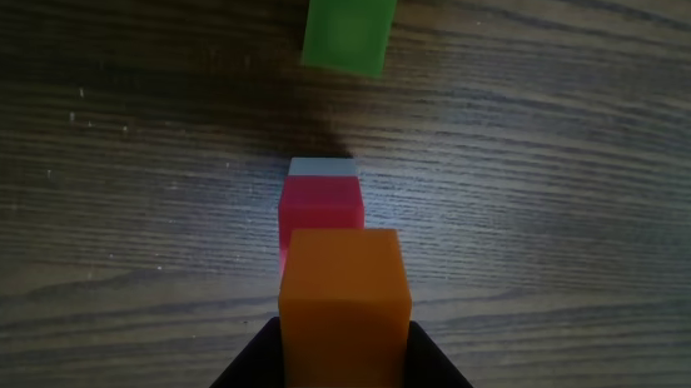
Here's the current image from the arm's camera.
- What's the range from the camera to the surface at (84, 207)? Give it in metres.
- About 0.169 meters from the camera.
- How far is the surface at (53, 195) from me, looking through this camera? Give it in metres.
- Looks like 0.166 meters.
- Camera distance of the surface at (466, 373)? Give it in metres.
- Close to 0.216 meters.
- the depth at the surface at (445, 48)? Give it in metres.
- About 0.152 meters from the camera.
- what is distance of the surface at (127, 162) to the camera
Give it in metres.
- Roughly 0.162 meters from the viewpoint.
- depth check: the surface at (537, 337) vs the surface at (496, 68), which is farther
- That would be the surface at (537, 337).
